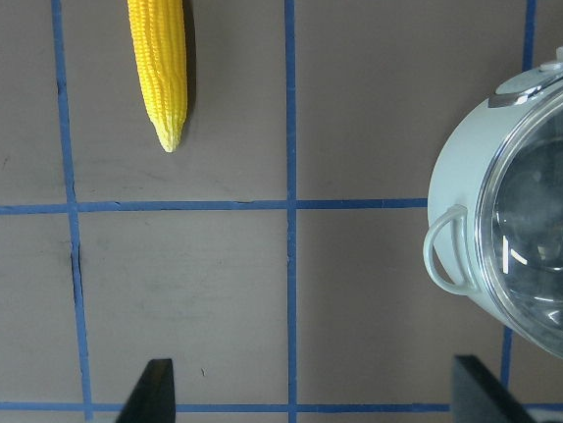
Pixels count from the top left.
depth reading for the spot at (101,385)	531 mm.
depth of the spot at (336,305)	510 mm.
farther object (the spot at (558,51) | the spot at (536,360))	The spot at (536,360).
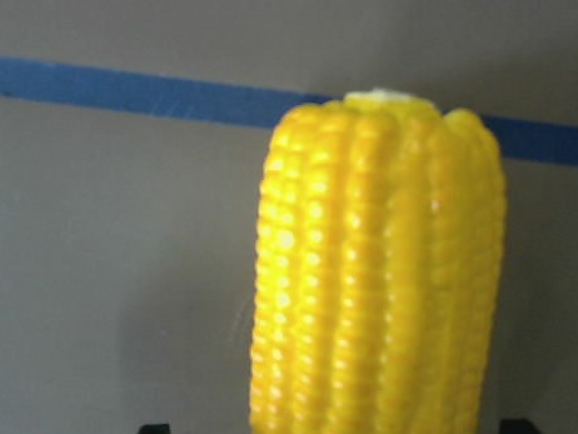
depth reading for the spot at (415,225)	103 mm.
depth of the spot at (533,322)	153 mm.
